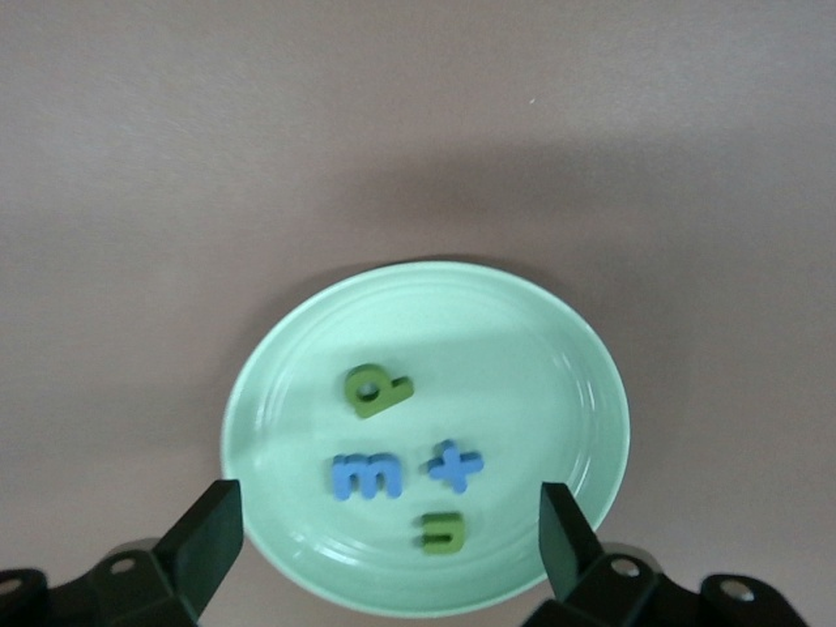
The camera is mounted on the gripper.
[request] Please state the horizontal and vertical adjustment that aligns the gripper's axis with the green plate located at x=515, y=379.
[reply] Right by 5.9 cm; up by 2.2 cm.
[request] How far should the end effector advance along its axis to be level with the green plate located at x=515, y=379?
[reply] 10.4 cm.
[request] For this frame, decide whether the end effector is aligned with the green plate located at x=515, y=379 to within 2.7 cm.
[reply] No.
